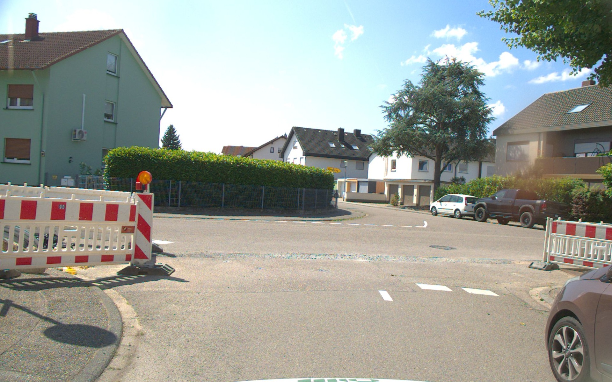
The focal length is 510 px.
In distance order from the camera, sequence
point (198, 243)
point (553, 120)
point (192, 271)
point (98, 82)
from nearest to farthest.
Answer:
point (192, 271) < point (198, 243) < point (98, 82) < point (553, 120)

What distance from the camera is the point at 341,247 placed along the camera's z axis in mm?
12477

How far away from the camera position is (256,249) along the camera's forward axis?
11.4 m

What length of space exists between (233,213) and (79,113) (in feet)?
39.9

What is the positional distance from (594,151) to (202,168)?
29.0 meters

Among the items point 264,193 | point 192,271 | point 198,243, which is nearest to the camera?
point 192,271

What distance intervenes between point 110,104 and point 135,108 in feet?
6.84

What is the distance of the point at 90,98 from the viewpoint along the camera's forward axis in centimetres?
2946

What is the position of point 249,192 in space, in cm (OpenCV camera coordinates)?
(-291, 20, 2435)

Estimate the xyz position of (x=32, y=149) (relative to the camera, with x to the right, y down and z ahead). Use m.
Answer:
(-14.56, -1.93, 26.87)

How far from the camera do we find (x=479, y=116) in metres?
45.9

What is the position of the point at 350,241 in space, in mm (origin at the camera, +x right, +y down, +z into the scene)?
(1070, 1372, 13868)

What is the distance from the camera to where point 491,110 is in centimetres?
4583

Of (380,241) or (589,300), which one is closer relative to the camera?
(589,300)

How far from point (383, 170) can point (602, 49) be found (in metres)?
64.0

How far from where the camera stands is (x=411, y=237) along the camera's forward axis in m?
15.6

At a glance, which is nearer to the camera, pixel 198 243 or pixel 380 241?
pixel 198 243

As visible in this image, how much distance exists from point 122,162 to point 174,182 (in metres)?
2.22

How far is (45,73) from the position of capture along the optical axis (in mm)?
26689

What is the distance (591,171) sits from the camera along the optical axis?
116 feet

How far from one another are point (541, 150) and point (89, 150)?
32360 millimetres

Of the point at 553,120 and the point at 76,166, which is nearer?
the point at 76,166

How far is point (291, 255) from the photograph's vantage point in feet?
35.3
